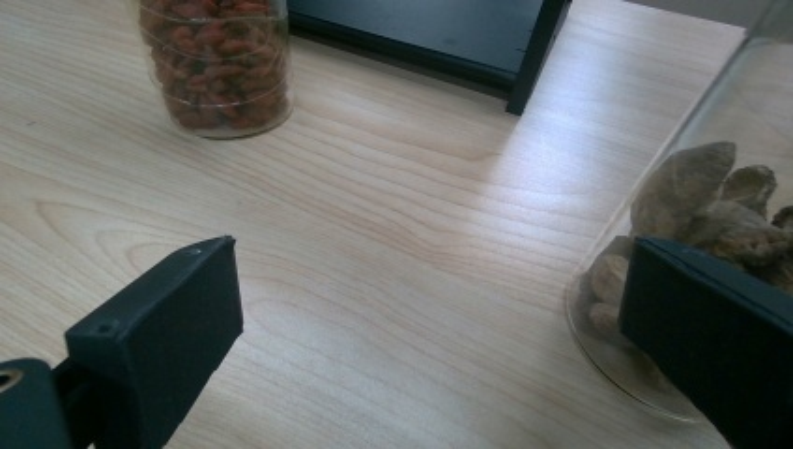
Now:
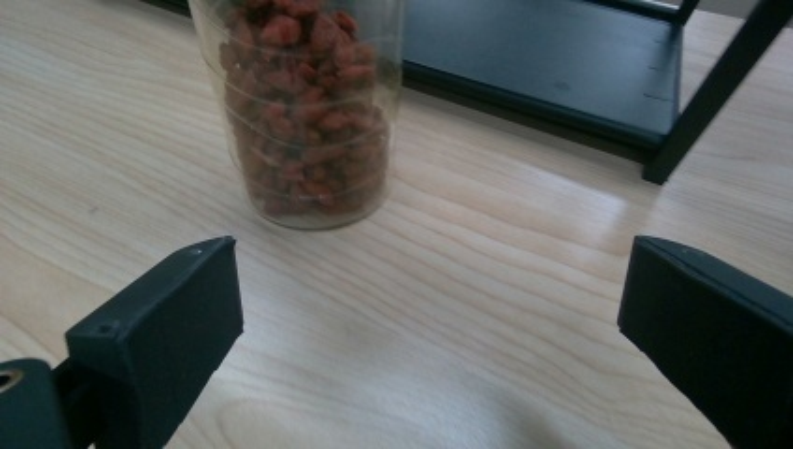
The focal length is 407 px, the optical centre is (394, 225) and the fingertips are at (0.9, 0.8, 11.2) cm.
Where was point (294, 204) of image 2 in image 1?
[203, 116]
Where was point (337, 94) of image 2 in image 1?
[235, 26]
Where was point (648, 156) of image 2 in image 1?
[509, 94]
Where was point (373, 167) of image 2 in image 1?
[266, 85]
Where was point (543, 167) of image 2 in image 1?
[424, 102]
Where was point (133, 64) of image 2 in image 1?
[72, 19]
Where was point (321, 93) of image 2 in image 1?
[222, 24]
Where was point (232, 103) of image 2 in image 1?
[146, 24]
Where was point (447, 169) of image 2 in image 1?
[342, 101]
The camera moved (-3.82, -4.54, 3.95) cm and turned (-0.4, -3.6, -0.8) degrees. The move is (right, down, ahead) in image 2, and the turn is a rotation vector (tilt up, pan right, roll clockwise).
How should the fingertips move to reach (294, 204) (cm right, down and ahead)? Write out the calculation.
Match in image 1: (203, 116)
Lens distortion: small
Without the rotation = (203, 116) rotated by (0.4, 3.6, 0.8) degrees = (235, 113)
Disparity in y = 113 − 204 = -91 px
Pixels from centre = 113 − 225 = -112 px
Depth = (focal length × move down − pixels from centre × move ahead) / disparity = (407 × (-4.54) − (-112) × 3.95) / (-91) = (-1847.78 − (-442.4)) / (-91) = -1405.38 / (-91) = 15.4 cm
Right of the camera = (x − centre x) × depth / focal length = (294 − 394) × 15.4 / 407 = -3.8 cm
Down from the camera = (y − centre y) × depth / focal length = (204 − 225) × 15.4 / 407 = -0.8 cm
From the fingertips = (right, down, depth) − fingertips = (-3.8, -0.8, 15.4) − (0.9, 0.8, 11.2) = (-4.7, -1.6, 4.2) cm
Would the fingertips close on that exact spot? no
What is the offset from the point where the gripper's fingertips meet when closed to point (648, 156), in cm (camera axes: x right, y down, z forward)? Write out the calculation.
Match in image 1: (509, 94)
Lens distortion: small
Without the rotation = (509, 94) rotated by (0.4, 3.6, 0.8) degrees = (539, 90)
Disparity in x = 539 − 648 = -109 px
Pixels from centre = 539 − 394 = 145 px
Depth = (focal length × move right − pixels from centre × move ahead) / disparity = (407 × (-3.82) − 145 × 3.95) / (-109) = (-1554.74 − 572.75) / (-109) = -2127.49 / (-109) = 19.5 cm
Right of the camera = (x − centre x) × depth / focal length = (648 − 394) × 19.5 / 407 = 12.2 cm
Down from the camera = (y − centre y) × depth / focal length = (156 − 225) × 19.5 / 407 = -3.3 cm
From the fingertips = (right, down, depth) − fingertips = (12.2, -3.3, 19.5) − (0.9, 0.8, 11.2) = (11.3, -4.1, 8.3) cm
Would the fingertips close on that exact spot? no
